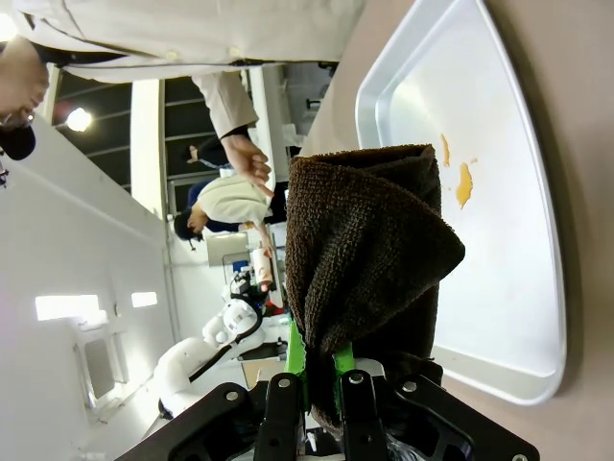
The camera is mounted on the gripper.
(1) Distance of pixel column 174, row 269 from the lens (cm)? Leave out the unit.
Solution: 574.6
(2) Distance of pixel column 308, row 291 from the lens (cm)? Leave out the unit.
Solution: 12.6
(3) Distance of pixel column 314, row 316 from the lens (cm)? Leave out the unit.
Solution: 12.3
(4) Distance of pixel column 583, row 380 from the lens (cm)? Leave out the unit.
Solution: 17.2
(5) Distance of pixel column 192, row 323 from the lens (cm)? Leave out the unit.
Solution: 556.2
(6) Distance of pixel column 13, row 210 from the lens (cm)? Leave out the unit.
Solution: 175.4
